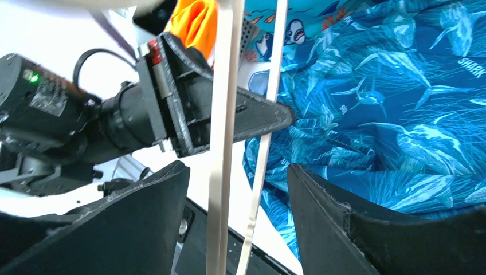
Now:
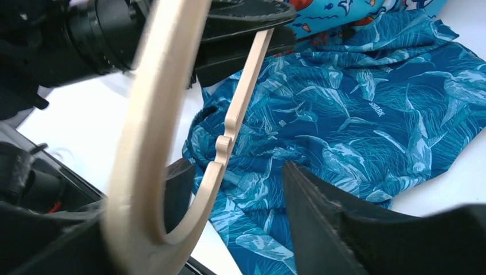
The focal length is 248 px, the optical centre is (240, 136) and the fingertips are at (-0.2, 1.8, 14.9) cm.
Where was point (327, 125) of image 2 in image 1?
[399, 104]
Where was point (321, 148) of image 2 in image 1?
[395, 135]
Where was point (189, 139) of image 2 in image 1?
[246, 153]
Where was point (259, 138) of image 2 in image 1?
[312, 141]
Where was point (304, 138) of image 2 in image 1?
[370, 126]
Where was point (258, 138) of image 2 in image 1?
[312, 141]
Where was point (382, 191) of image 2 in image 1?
out of view
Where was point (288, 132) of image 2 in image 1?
[350, 121]
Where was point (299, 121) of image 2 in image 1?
[361, 106]
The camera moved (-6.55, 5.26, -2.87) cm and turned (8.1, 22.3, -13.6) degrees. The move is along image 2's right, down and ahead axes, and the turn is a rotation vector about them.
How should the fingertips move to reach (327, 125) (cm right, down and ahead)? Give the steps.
Match in image 1: (399, 104)
Lens distortion: small
Corrected for the turn = (399, 104) rotated by (-8.1, -22.3, 13.6) degrees = (285, 164)
Parallax in x = 285 − 327 = -42 px
Pixels from centre = 285 − 240 = 45 px
Depth = (focal length × move right − pixels from centre × move ahead) ÷ parallax = (248 × (-6.55) − 45 × (-2.87)) ÷ (-42) = (-1624.4 − (-129.15)) ÷ (-42) = -1495.25 ÷ (-42) = 35.6 cm
Right of the camera = (x − centre x) × depth ÷ focal length = (327 − 240) × 35.6 ÷ 248 = 12.5 cm
Down from the camera = (y − centre y) × depth ÷ focal length = (125 − 136) × 35.6 ÷ 248 = -1.6 cm
Offset = (right, down, depth) − fingertips = (12.5, -1.6, 35.6) − (-0.2, 1.8, 14.9) = (12.7, -3.4, 20.7) cm
Is that point where the fingertips would close? no
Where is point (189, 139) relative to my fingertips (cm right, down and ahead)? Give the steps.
Match in image 1: (246, 153)
Lens distortion: small
Corrected for the turn = (246, 153) rotated by (-8.1, -22.3, 13.6) degrees = (136, 180)
Parallax in x = 136 − 189 = -53 px
Pixels from centre = 136 − 240 = -104 px
Depth = (focal length × move right − pixels from centre × move ahead) ÷ parallax = (248 × (-6.55) − (-104) × (-2.87)) ÷ (-53) = (-1624.4 − 298.48) ÷ (-53) = -1922.88 ÷ (-53) = 36.3 cm
Right of the camera = (x − centre x) × depth ÷ focal length = (189 − 240) × 36.3 ÷ 248 = -7.5 cm
Down from the camera = (y − centre y) × depth ÷ focal length = (139 − 136) × 36.3 ÷ 248 = 0.4 cm
Offset = (right, down, depth) − fingertips = (-7.5, 0.4, 36.3) − (-0.2, 1.8, 14.9) = (-7.3, -1.4, 21.4) cm
Is that point where the fingertips would close? no
